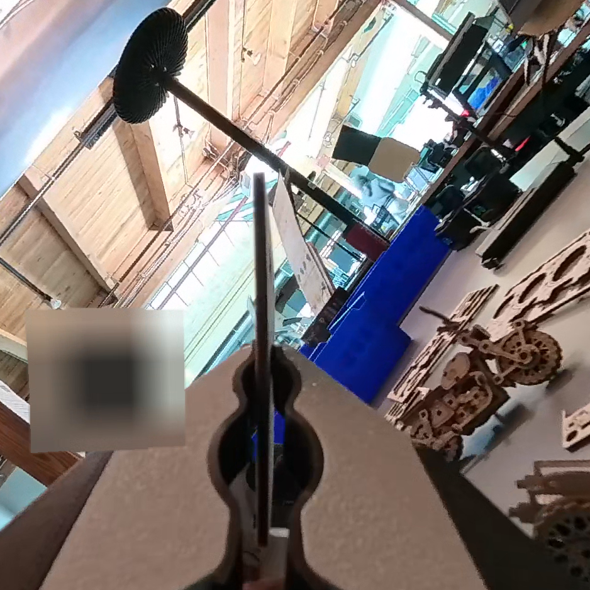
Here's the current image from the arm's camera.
Q1. The spot at (288,203) closer than 10 ft to the lens? Return a boolean.
A1. True

Q2. How far away from the viewer does the spot at (13,128) sit? In feet, please. Reply in plain English.
A2. That's 8.2 ft.

Q3. What distance is the spot at (337,489) from the camera at? In feet, please. Reply in plain English.
A3. Around 0.3 ft.

Q4. Could you estimate how far the spot at (1,411) is from the camera? In feet, please. Reply in plain English.
A4. Depth: 6.2 ft.

Q5. What's the distance from my viewpoint to the spot at (402,576)? In feet, please. Reply in plain English.
A5. It's 0.2 ft away.

